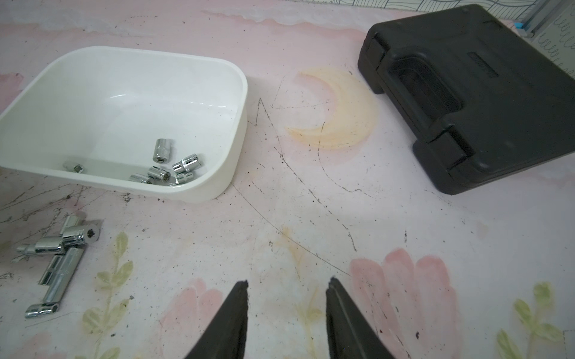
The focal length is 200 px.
The point at <236, 49> — depth, in cm? Just the number.
35.8

Tell me how far into the scene the black case seen at <485, 93> sits, measured from the camera. Measure in cm. Just the number.
22.6

How far into the scene is the point at <81, 306>, counting from the camera, in cm? Just the number.
19.6

Depth estimate for the point at <394, 26>, please. Measure in cm. Just the number.
27.7

Distance of the point at <294, 214> from the lens, in cm? Just the number.
23.4

Give me the depth of the point at <61, 183>. Measure in cm. Just the number.
25.3

the camera and the point at <346, 318> more than 4 centimetres apart?
Yes.

So how far is the black case seen at <485, 93> from the point at <236, 49>, in cm? Just the number.
36.0

